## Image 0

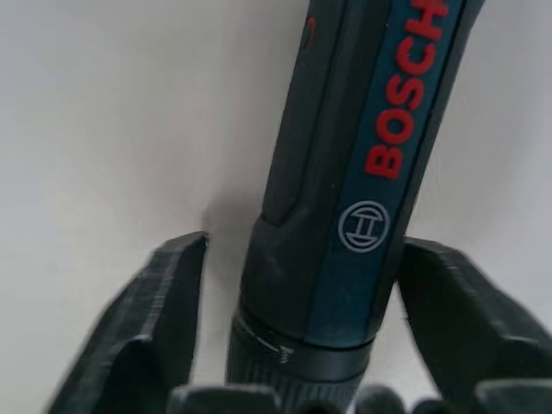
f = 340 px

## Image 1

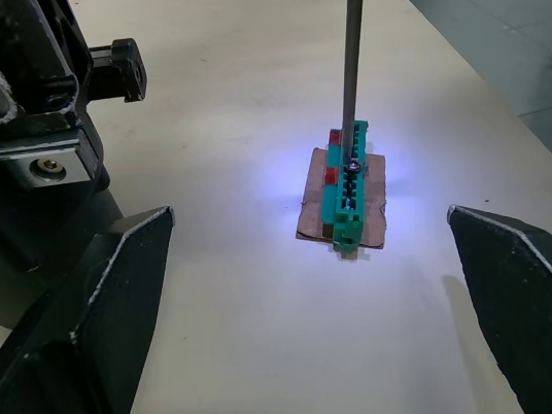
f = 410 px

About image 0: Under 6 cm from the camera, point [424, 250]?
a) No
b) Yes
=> a
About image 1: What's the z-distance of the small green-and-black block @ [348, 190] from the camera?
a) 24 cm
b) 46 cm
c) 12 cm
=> c
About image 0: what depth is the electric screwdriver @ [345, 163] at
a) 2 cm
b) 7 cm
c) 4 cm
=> b
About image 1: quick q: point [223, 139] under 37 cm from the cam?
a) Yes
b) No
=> a
